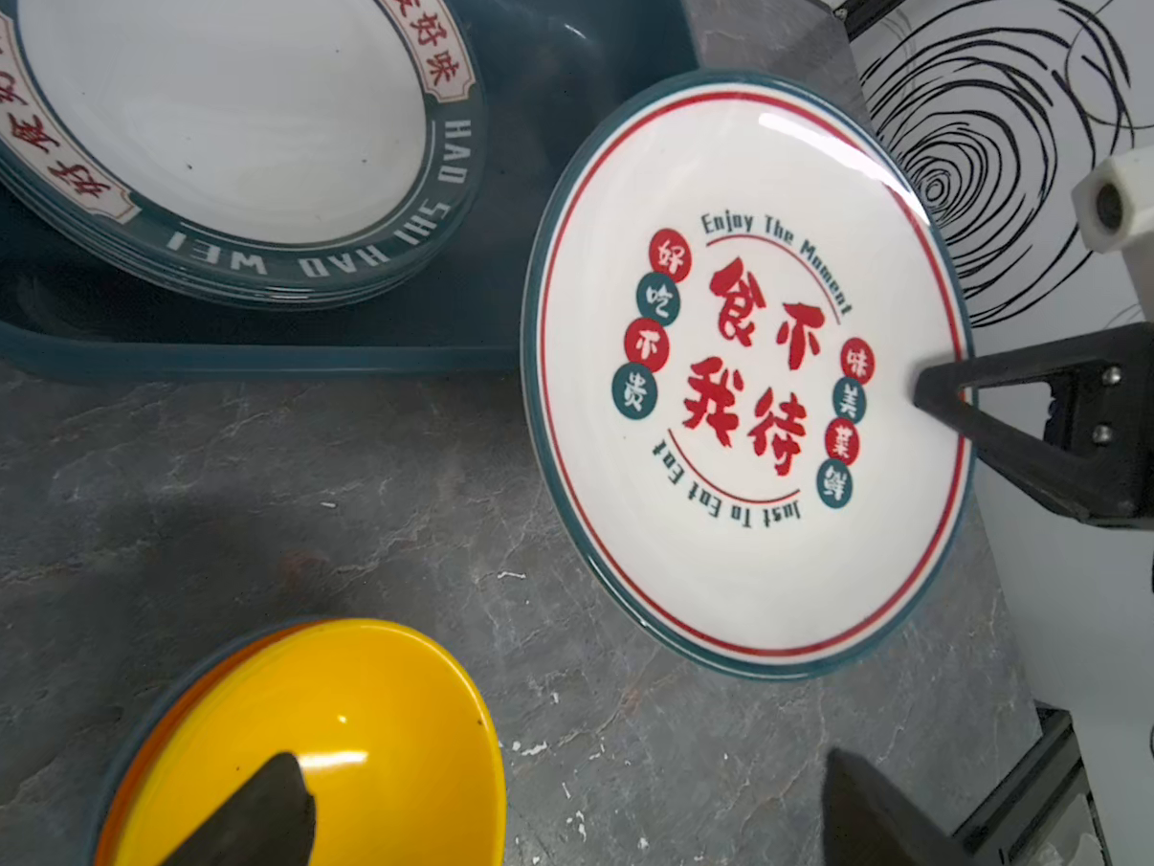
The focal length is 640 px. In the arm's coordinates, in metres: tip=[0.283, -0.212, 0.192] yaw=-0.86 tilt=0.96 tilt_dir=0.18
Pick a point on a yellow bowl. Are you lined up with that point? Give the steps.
Yellow bowl: pixel (348, 693)
Spot straight below the gripper: (302, 710)
Offset right in the image: about 0.013 m
Offset up in the image: about 0.005 m
Image right, in the arm's axes = (cos(yaw), sin(yaw)) = (cos(-0.86), sin(-0.86)) = (0.652, -0.758)
Image up, in the arm's axes = (-sin(yaw), cos(yaw)) = (0.758, 0.652)
Move = offset right * image right + offset up * image up = 0.013 * (0.652, -0.758) + 0.005 * (0.758, 0.652) = (0.012, -0.007) m
Target = tip + move = (0.283, -0.212) + (0.012, -0.007) = (0.295, -0.219) m
Length of the move = sqrt(0.012^2 + (-0.007)^2) = 0.014 m
Lined up (within 0.02 m)? 0.014 < 0.02, so yes
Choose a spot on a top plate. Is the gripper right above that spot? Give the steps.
Top plate: pixel (743, 301)
Spot straight below the gripper: (302, 710)
Offset right in the image: about 0.123 m
Offset up in the image: about 0.132 m
Image right, in the arm's axes = (cos(yaw), sin(yaw)) = (cos(-0.86), sin(-0.86)) = (0.652, -0.758)
Image up, in the arm's axes = (-sin(yaw), cos(yaw)) = (0.758, 0.652)
Move = offset right * image right + offset up * image up = 0.123 * (0.652, -0.758) + 0.132 * (0.758, 0.652) = (0.180, -0.007) m
Target = tip + move = (0.283, -0.212) + (0.180, -0.007) = (0.463, -0.219) m
Length of the move = sqrt(0.180^2 + (-0.007)^2) = 0.180 m
Lined up (within 0.02 m)? 0.180 >= 0.02, so no
